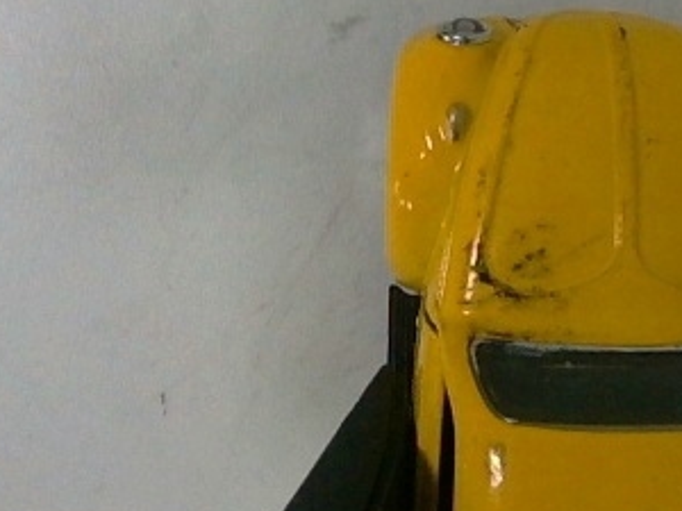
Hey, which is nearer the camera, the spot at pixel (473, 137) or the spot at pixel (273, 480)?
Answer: the spot at pixel (473, 137)
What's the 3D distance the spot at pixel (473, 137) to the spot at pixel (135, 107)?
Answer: 0.047 meters
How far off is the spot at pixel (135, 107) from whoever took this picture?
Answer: 0.113 meters
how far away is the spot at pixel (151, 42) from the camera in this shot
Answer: 0.112 meters
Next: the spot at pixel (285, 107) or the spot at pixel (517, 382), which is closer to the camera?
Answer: the spot at pixel (517, 382)
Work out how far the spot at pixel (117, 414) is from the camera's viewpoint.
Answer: 0.121 meters
